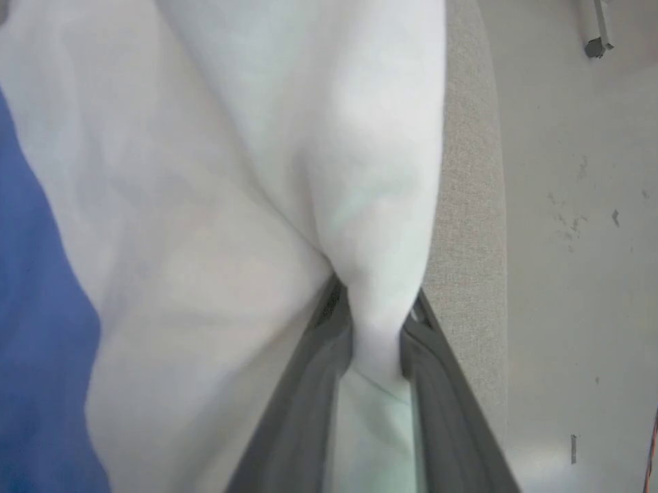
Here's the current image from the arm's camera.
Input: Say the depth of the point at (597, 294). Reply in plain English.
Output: Approximately 34.8in.
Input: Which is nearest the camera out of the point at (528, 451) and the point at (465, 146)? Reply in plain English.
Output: The closer one is the point at (465, 146).
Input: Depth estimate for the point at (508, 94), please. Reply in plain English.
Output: Roughly 32.9in.
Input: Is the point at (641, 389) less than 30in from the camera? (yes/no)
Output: No.
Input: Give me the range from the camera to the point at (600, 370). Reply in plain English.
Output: Somewhere near 33.4in.
